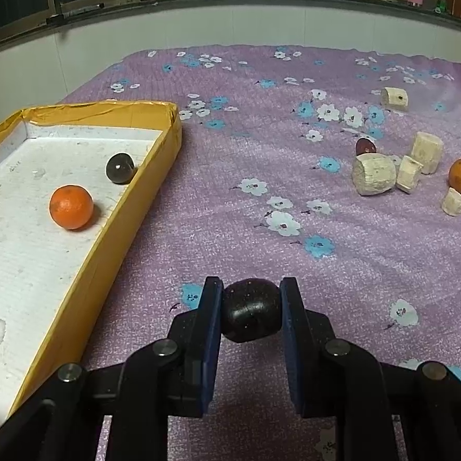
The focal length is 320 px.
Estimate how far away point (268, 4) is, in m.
1.078
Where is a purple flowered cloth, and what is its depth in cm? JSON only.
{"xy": [358, 267], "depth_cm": 18.7}
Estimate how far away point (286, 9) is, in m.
1.085
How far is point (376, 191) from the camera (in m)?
0.233
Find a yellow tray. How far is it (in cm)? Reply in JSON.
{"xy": [82, 299], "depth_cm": 13.8}
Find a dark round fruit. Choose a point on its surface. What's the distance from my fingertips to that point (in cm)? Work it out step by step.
Where the fingertips would meet: pixel (250, 286), depth ≈ 13.1 cm
Dark round fruit: pixel (251, 310), depth ≈ 10.1 cm
Forward = object depth − fingertip depth = 10.1 − 13.1 = -3.0 cm
Right of the fingertips ≈ 0.0 cm
Down from the fingertips ≈ 0.0 cm
Total distance = √(forward² + right² + down²) = √((-3.0)² + 0.0² + 0.0²) = 3.0 cm
